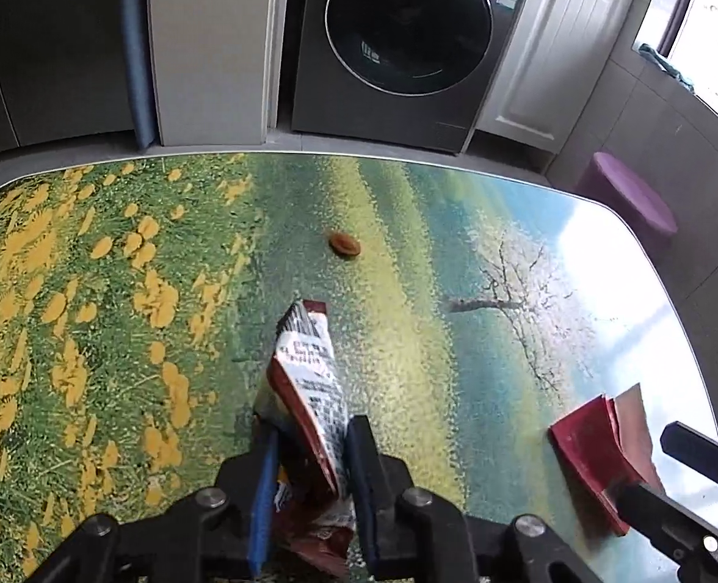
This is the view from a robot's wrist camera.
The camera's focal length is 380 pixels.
Measured from the camera, the spot at 377,108 is 41.9 inches away.
Looking at the spot at 417,68 and the spot at 509,136, what sits nearer the lens is the spot at 417,68.
In camera coordinates, the spot at 19,359 has a depth of 4.8 inches.
The spot at 427,188 lies at roughly 9.8 inches from the camera.
Looking through the camera, the spot at 442,55 is about 36.3 inches away.
From where the picture was taken, the spot at 166,217 is about 7.4 inches away.
Measured in 3D, the distance from the spot at 509,136 to the spot at 377,108 is 20.7 inches.
In the real scene, the spot at 417,68 and the spot at 166,217 are separated by 40.4 inches, point to point.
